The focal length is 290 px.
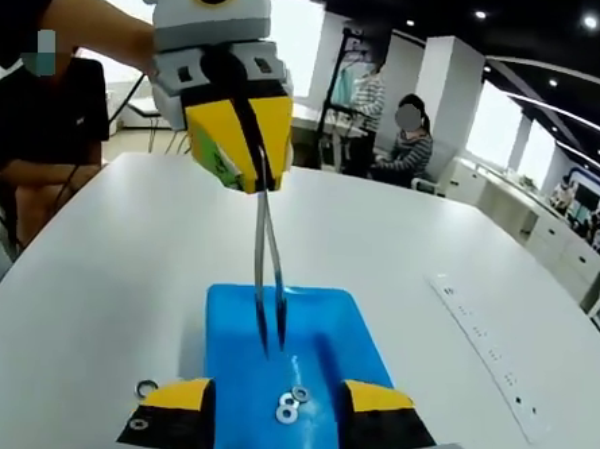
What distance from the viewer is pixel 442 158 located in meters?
2.062

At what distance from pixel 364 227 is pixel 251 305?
1.070 ft

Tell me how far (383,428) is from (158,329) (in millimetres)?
212

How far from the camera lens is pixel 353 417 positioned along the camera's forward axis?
7.2 centimetres

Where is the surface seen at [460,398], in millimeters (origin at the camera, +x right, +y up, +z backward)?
(165, -166, -211)

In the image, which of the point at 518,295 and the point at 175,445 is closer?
the point at 175,445

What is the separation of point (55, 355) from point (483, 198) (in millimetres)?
3202

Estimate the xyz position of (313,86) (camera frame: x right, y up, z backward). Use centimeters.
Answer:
(23.3, 211.7, -401.3)

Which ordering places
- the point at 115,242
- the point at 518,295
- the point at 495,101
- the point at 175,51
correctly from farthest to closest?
the point at 495,101
the point at 518,295
the point at 115,242
the point at 175,51

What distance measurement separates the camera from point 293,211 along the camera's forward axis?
49.0 centimetres

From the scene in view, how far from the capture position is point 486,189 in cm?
247.9

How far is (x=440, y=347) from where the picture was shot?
27.3 cm

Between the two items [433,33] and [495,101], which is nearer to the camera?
[433,33]

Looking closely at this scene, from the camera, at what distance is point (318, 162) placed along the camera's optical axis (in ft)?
7.327

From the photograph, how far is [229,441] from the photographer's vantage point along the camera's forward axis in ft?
0.471

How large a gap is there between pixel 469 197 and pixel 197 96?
10.512 feet

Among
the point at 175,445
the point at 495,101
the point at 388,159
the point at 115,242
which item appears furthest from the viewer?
the point at 495,101

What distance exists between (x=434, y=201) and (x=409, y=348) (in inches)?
26.27

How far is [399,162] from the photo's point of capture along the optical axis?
1.985 meters

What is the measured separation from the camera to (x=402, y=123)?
1955 millimetres

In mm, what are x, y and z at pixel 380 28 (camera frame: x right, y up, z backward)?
(519, 1229, -1419)

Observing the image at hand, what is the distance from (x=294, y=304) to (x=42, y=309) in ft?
0.813

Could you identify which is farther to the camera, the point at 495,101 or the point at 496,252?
the point at 495,101
